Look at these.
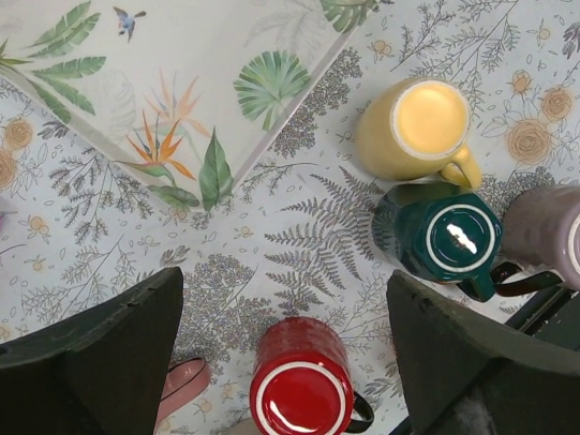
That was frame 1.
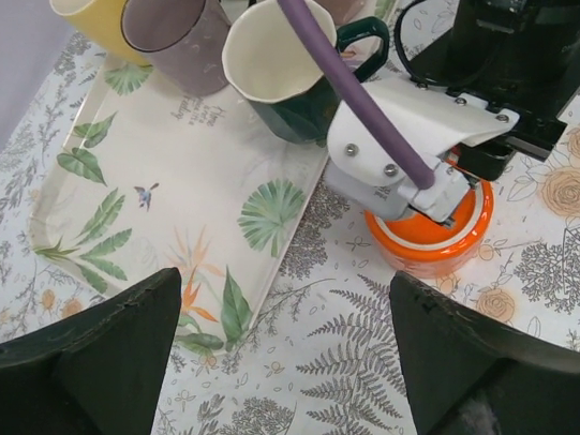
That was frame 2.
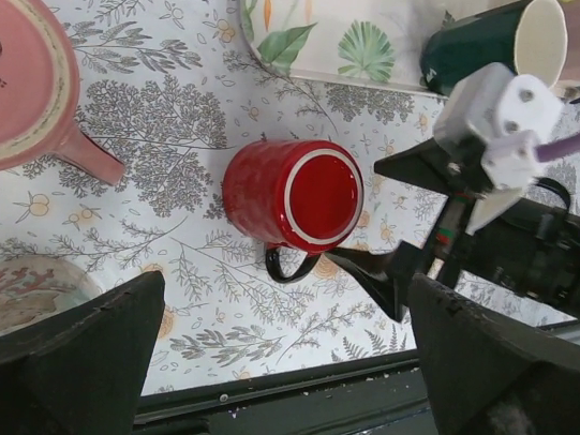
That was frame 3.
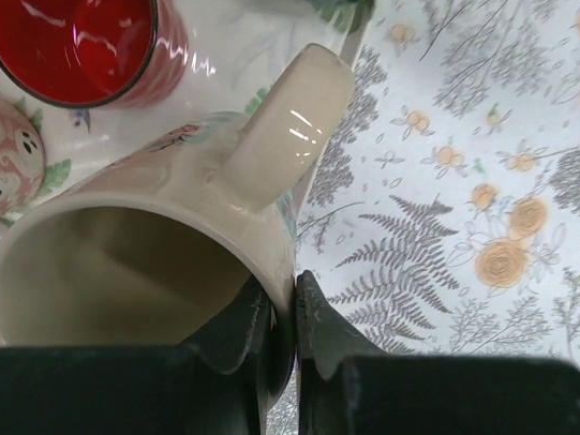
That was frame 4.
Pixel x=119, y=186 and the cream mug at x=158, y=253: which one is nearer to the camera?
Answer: Pixel x=119, y=186
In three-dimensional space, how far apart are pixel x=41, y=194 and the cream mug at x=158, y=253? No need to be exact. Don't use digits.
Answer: One hundred eighty-four millimetres
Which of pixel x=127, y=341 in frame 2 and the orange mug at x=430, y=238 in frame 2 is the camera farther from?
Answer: The orange mug at x=430, y=238 in frame 2
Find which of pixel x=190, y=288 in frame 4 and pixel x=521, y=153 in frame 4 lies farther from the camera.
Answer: Pixel x=521, y=153 in frame 4
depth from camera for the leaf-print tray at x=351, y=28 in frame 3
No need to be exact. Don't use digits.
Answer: Three hundred ninety-seven millimetres
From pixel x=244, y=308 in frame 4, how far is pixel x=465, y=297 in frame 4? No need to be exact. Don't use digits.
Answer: Two hundred eighty-one millimetres
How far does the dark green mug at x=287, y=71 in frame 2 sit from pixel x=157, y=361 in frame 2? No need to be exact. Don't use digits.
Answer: Two hundred sixty-eight millimetres
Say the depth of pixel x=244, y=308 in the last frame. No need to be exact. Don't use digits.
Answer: One hundred three millimetres
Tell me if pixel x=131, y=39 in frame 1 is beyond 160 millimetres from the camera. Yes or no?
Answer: Yes
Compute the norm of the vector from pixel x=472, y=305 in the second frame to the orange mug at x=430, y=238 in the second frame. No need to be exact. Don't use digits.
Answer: Ninety-eight millimetres
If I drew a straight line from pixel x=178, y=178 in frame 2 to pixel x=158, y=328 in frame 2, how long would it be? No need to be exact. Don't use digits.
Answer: Three hundred twenty-eight millimetres
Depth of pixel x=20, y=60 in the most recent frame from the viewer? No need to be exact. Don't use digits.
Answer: Two hundred twenty-three millimetres
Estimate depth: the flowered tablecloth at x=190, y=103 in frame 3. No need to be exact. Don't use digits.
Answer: Three hundred thirty millimetres
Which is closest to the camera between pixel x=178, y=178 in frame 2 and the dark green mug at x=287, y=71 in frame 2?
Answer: The dark green mug at x=287, y=71 in frame 2
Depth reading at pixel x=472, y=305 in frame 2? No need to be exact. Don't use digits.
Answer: Three hundred twenty-six millimetres
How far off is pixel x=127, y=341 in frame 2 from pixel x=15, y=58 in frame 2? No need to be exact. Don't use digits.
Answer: Five hundred sixty-six millimetres
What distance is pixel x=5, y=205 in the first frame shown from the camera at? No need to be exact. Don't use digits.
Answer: Four hundred five millimetres
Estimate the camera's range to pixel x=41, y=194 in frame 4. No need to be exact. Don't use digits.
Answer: Three hundred thirteen millimetres
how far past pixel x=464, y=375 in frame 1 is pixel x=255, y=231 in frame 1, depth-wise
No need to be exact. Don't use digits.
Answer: Three hundred sixteen millimetres
